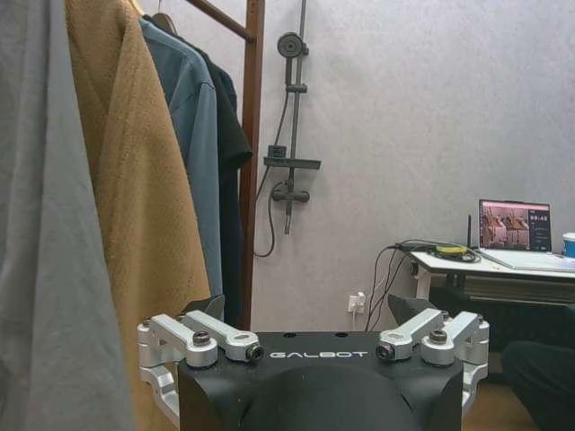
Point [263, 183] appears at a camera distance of 180 cm.
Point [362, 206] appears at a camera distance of 181 cm.
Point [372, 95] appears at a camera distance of 174 cm.
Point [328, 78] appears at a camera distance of 174 cm.
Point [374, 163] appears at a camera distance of 178 cm.
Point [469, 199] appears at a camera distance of 178 cm.
